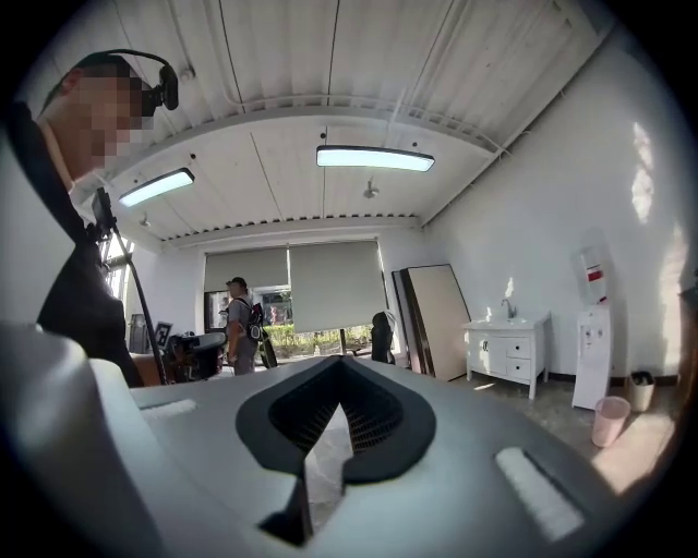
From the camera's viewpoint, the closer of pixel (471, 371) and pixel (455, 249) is pixel (471, 371).
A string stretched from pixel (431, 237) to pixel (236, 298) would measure 3.75 meters.
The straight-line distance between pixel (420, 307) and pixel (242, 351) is 2.65 meters.
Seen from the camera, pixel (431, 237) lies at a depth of 3.18 meters.
